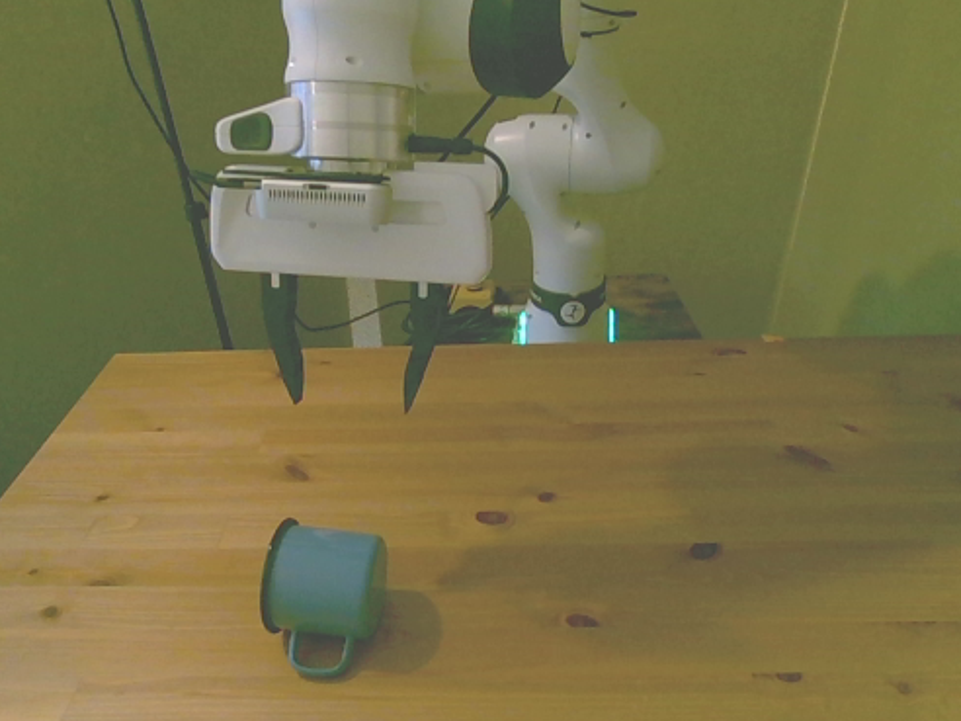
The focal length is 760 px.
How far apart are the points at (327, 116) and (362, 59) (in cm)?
4.0
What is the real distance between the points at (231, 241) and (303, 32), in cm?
14.8
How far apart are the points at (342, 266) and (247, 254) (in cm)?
7.1
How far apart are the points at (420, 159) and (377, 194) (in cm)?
3.7
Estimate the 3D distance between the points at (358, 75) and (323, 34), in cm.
3.2
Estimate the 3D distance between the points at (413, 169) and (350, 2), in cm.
10.3
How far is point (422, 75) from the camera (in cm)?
54.8
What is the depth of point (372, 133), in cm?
48.3
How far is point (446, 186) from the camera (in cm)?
50.2
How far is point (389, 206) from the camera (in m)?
0.515
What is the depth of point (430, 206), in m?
0.510
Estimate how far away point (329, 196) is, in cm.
52.0
